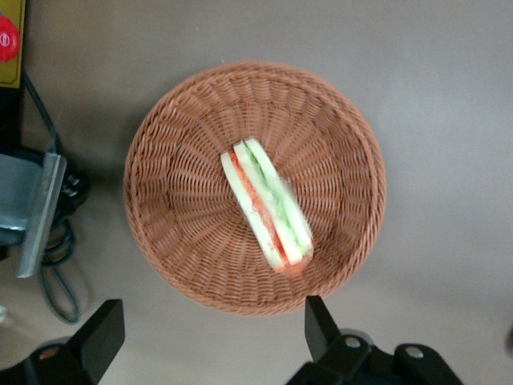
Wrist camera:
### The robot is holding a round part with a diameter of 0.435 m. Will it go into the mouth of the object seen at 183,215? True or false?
False

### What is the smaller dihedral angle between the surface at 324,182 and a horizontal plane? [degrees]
8 deg

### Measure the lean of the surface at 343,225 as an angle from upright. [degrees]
28 deg

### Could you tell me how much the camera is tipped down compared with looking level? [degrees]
76 deg

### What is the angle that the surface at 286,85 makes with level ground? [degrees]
63 deg

